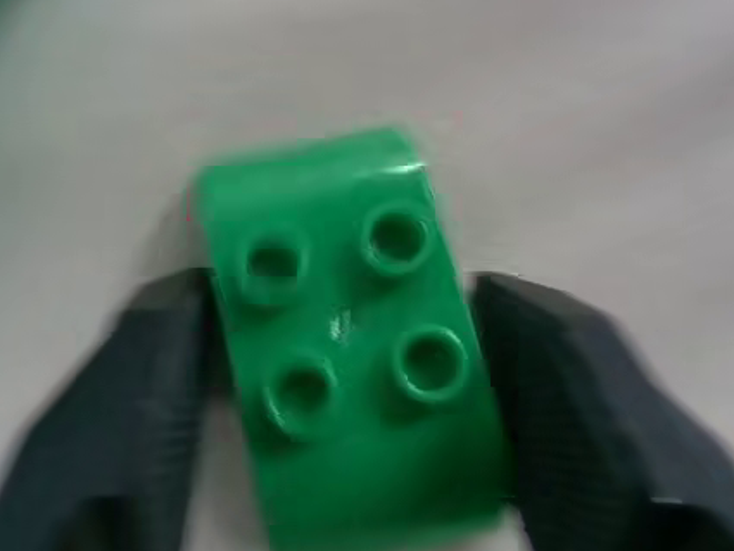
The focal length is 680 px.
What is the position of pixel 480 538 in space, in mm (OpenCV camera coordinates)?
(15, 34, 92)

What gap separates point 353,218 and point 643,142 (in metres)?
0.058

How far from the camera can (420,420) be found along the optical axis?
85 mm

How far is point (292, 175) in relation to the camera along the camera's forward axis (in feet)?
0.302

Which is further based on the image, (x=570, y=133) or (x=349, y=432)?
(x=570, y=133)

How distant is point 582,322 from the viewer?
79 millimetres

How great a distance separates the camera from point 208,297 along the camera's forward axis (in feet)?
0.301

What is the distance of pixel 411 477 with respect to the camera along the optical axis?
0.277 ft

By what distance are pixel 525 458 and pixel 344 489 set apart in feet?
0.072

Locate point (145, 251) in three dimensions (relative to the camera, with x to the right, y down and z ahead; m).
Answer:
(-0.034, -0.004, 0.102)

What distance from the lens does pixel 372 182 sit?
0.300 feet

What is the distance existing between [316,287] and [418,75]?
0.048m

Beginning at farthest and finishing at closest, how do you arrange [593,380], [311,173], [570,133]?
1. [570,133]
2. [311,173]
3. [593,380]

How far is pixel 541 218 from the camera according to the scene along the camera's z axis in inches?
4.33

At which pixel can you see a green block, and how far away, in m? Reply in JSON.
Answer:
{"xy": [351, 354], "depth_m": 0.086}

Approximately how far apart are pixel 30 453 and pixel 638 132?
10.5 cm

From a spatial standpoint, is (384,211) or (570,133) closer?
(384,211)

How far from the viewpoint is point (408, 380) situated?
0.275 ft
